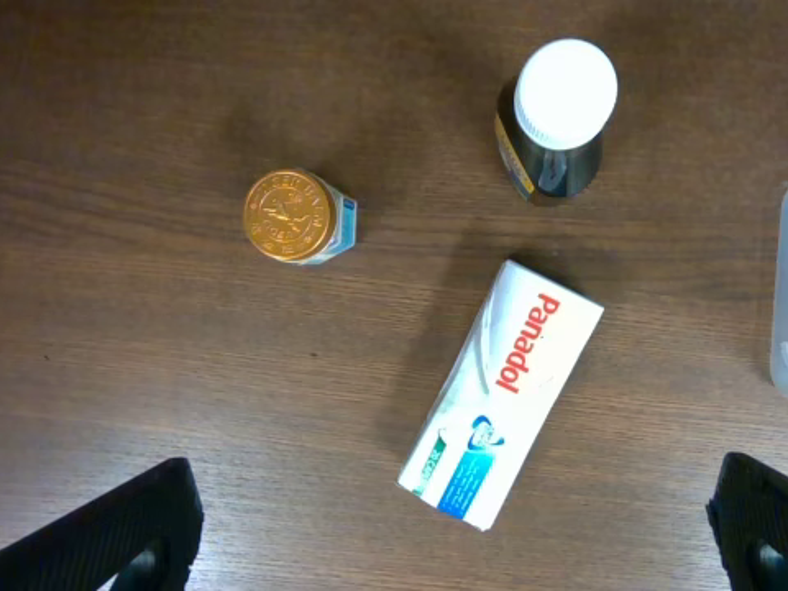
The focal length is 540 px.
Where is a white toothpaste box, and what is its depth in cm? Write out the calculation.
Position in the image: (537, 319)
Opposite edges: (441, 511), (555, 283)
Apparent size = √((555 − 441)² + (511 − 283)²) = 255 px
Physical size ≈ 12.0 cm
Depth = focal length × physical size ÷ apparent size = 540 × 12.0 ÷ 255 = 25.4 cm
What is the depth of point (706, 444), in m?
0.274
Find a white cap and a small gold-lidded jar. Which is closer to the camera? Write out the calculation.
White cap: at (567, 81), depth ≈ 16.1 cm
Small gold-lidded jar: at (301, 215), depth ≈ 22.7 cm
Compare the depths: 16.1 < 22.7
Answer: white cap
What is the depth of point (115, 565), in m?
0.073
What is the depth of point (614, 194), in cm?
26.9
